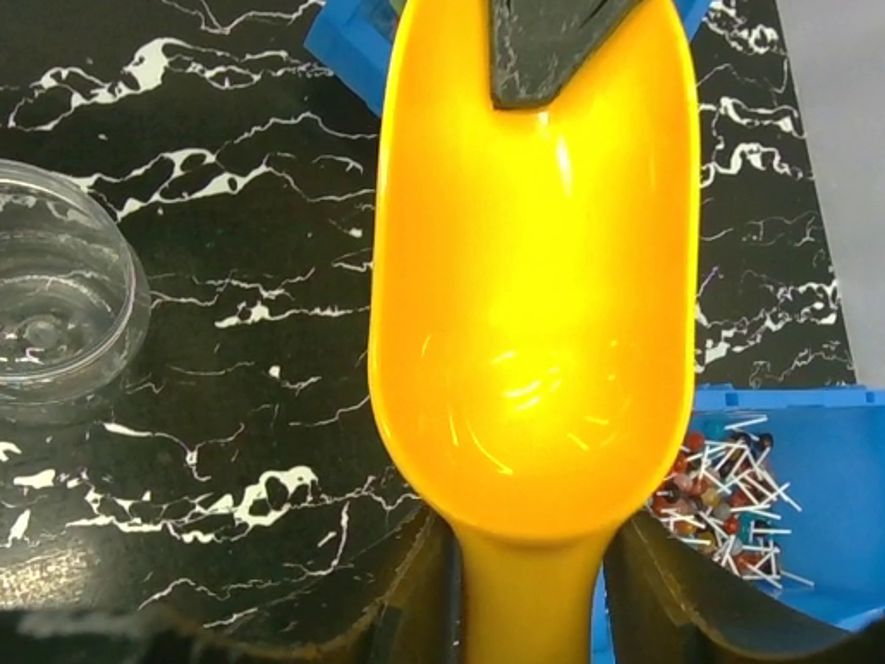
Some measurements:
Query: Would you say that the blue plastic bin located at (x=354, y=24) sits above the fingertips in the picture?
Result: Yes.
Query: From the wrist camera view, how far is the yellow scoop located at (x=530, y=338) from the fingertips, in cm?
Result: 3.5 centimetres.
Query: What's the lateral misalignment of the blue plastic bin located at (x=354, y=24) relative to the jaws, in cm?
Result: 8.6 centimetres to the left.
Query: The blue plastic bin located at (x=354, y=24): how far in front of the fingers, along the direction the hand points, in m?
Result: 0.269 metres.
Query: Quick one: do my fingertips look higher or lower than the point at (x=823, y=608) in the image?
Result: Higher.
